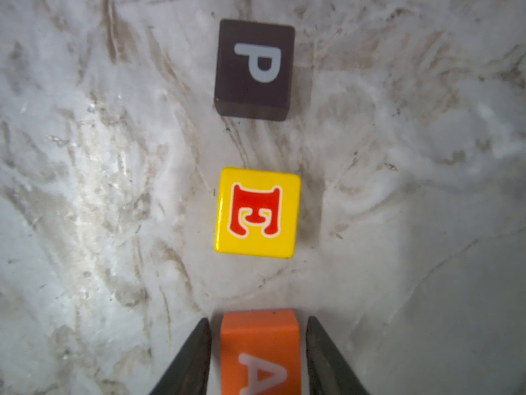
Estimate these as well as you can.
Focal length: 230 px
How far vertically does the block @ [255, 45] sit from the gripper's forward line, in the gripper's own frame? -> Up: 98mm.
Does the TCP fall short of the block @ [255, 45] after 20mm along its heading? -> Yes.
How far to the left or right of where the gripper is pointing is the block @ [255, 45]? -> Left: 2mm.
